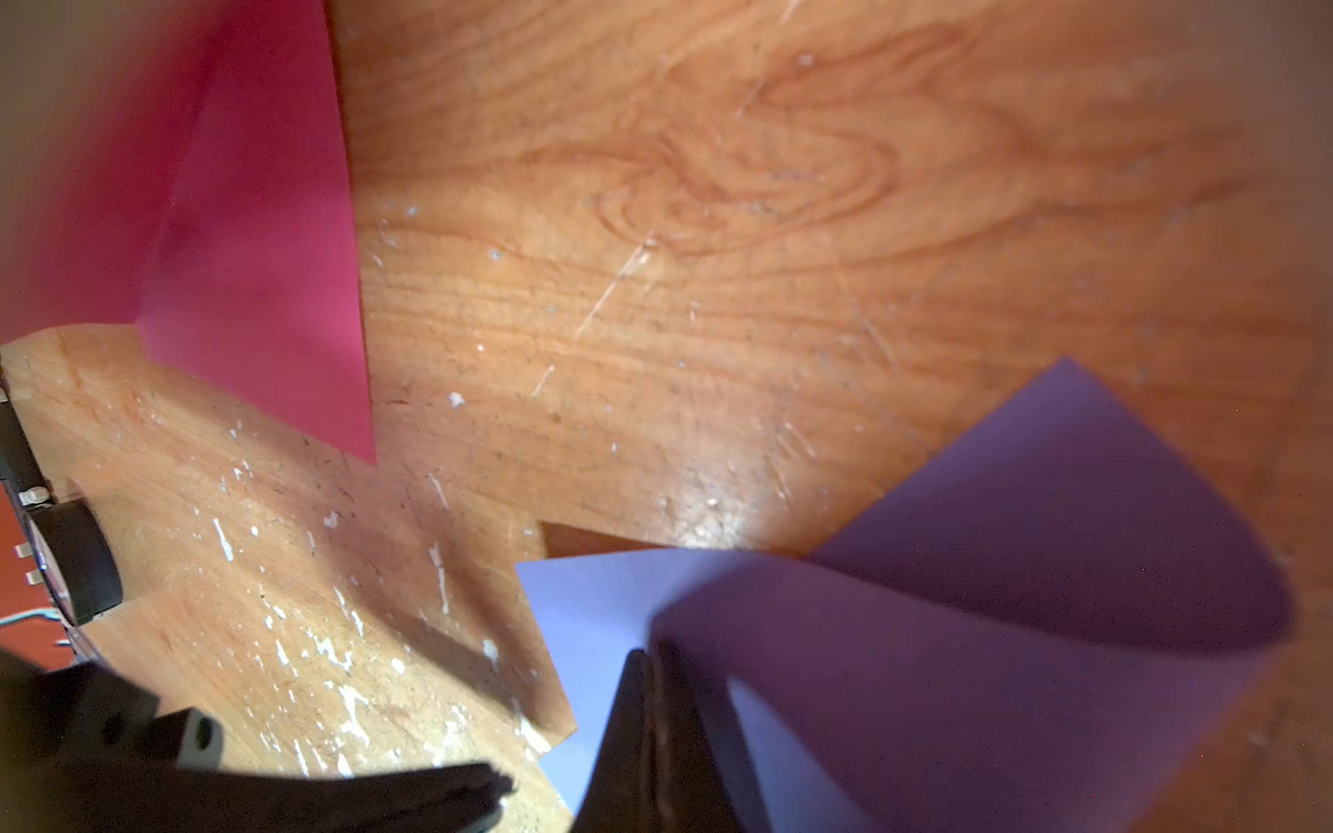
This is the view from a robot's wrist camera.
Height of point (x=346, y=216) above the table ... 0.0 centimetres
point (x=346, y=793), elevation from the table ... 3.9 centimetres
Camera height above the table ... 7.3 centimetres
